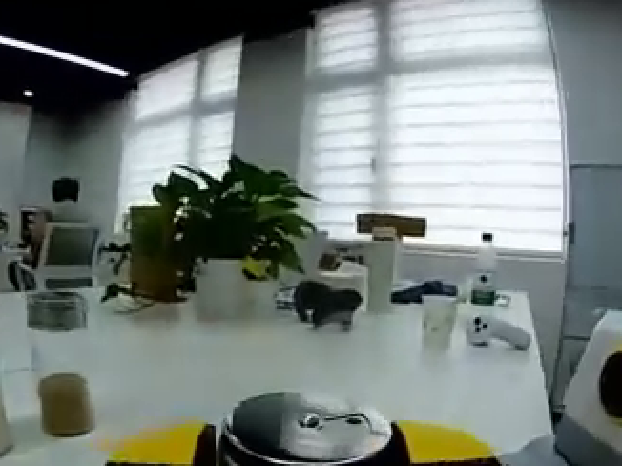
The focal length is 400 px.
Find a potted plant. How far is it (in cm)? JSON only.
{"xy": [239, 224], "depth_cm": 84.7}
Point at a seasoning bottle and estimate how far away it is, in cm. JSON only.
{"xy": [56, 310], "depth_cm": 27.7}
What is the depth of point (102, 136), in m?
4.235
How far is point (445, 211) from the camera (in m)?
2.157
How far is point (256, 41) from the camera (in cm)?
292.0
